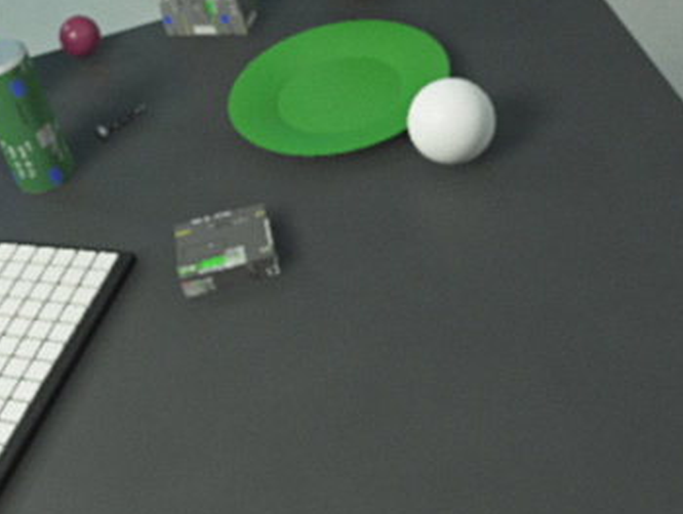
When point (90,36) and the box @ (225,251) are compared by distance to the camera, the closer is the box @ (225,251).
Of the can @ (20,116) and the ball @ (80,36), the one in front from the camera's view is the can.
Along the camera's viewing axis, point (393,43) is 112 centimeters out.
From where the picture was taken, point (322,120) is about 106 centimeters away.
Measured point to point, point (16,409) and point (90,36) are 47 centimeters apart.
